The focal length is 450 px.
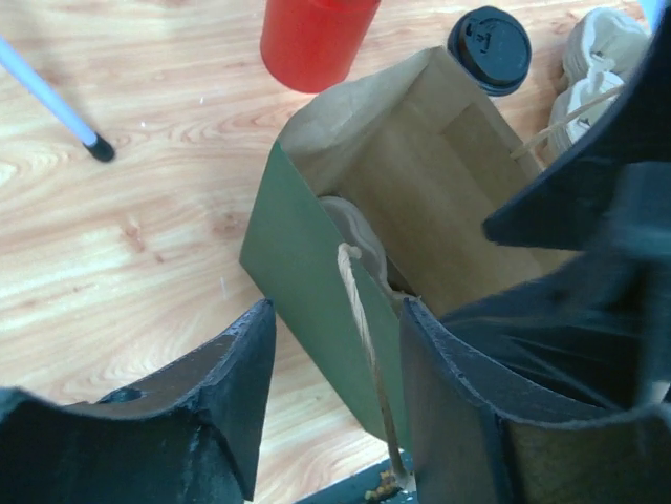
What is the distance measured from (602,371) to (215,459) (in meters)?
0.11

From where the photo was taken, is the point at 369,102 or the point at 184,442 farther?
the point at 369,102

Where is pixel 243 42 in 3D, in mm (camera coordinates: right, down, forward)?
(-102, -233, 506)

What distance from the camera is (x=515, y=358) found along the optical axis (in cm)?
14.4

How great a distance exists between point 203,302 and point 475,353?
37.3 centimetres

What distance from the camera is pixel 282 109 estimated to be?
50.0 cm

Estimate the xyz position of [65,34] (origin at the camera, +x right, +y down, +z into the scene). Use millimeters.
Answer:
(-273, -220, 459)

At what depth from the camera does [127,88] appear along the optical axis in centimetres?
46.3

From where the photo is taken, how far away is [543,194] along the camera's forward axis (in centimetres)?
17.9

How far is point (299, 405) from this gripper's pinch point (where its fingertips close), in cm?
31.9

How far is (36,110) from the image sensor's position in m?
0.44

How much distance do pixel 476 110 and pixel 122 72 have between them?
1.249 ft

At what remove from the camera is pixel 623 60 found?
579mm

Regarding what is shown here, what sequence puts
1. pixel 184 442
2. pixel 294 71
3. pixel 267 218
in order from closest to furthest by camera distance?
pixel 184 442, pixel 267 218, pixel 294 71

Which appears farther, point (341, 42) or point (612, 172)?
point (341, 42)

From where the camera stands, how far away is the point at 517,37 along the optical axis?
0.45 m

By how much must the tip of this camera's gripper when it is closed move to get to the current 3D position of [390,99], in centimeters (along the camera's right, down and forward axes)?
(3.1, -10.6, 11.0)

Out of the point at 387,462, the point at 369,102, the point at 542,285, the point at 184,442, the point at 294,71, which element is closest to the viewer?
the point at 184,442

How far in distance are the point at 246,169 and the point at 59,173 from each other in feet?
0.57

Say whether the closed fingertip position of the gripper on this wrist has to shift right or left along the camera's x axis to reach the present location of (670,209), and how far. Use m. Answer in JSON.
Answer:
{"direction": "right", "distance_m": 0.064}

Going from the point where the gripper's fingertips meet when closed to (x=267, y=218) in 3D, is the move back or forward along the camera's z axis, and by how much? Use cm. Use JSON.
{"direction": "forward", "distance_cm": 13.7}

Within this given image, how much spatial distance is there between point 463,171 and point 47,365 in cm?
38.0

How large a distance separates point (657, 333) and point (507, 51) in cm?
41.0

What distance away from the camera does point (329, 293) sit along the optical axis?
28.7 cm

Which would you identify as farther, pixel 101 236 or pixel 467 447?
pixel 101 236

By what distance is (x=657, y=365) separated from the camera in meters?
0.11

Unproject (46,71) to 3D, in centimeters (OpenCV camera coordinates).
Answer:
(-28.4, -17.7, 44.6)
